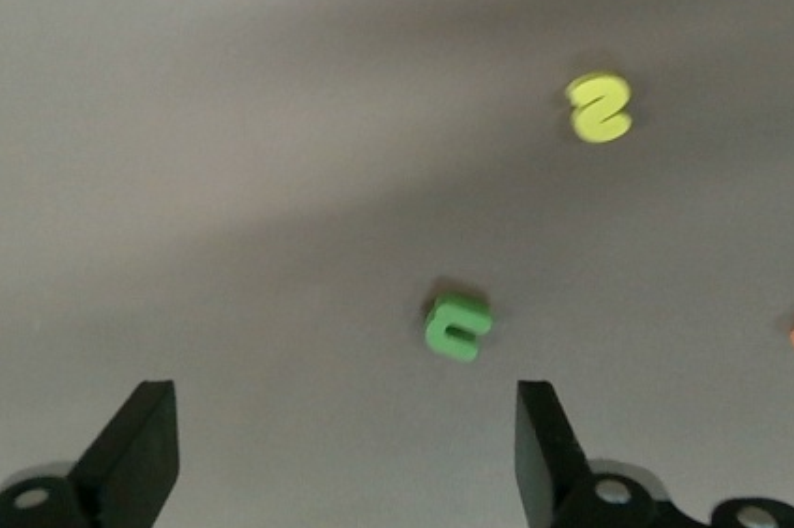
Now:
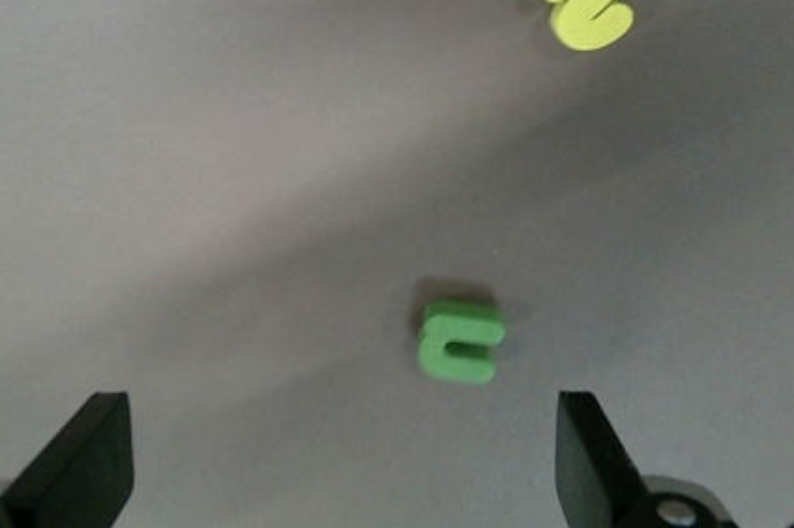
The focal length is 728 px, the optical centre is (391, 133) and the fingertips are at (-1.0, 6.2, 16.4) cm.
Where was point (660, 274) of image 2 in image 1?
[610, 306]
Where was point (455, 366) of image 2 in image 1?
[450, 345]
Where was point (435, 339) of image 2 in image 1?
[439, 322]
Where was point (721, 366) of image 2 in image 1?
[641, 383]
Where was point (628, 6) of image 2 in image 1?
[628, 116]
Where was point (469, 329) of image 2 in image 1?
[466, 318]
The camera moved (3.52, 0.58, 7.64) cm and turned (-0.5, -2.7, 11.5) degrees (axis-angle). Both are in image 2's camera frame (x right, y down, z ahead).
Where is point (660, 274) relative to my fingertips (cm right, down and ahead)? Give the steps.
Same point in image 1: (610, 306)
Lens distortion: small
Without the rotation = (610, 306) rotated by (0.5, 2.7, -11.5) degrees = (677, 251)
Disparity in y = 251 - 274 = -23 px
Pixels from centre = 251 - 133 = 118 px
Depth = (focal length × move down - pixels from centre × move ahead) / disparity = (728 × 0.58 - 118 × 7.64) / (-23) = (422.24 - 901.52) / (-23) = -479.28 / (-23) = 20.8 cm
Right of the camera = (x - centre x) × depth / focal length = (660 - 391) × 20.8 / 728 = 7.7 cm
Down from the camera = (y - centre y) × depth / focal length = (274 - 133) × 20.8 / 728 = 4.0 cm
From the fingertips = (right, down, depth) - fingertips = (7.7, 4.0, 20.8) - (-1.0, 6.2, 16.4) = (8.7, -2.2, 4.4) cm
If I closed now, would that point be between the fingertips? no
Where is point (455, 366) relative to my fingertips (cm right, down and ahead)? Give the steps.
Same point in image 1: (450, 345)
Lens distortion: small
Without the rotation = (450, 345) rotated by (0.5, 2.7, -11.5) degrees = (525, 320)
Disparity in x = 525 - 455 = 70 px
Pixels from centre = 525 - 391 = 134 px
Depth = (focal length × move right - pixels from centre × move ahead) / disparity = (728 × 3.52 - 134 × 7.64) / 70 = (2562.56 - 1023.76) / 70 = 1538.8 / 70 = 22.0 cm
Right of the camera = (x - centre x) × depth / focal length = (455 - 391) × 22.0 / 728 = 1.9 cm
Down from the camera = (y - centre y) × depth / focal length = (366 - 133) × 22.0 / 728 = 7.0 cm
From the fingertips = (right, down, depth) - fingertips = (1.9, 7.0, 22.0) - (-1.0, 6.2, 16.4) = (2.9, 0.8, 5.6) cm
If I closed now, would that point be between the fingertips? no
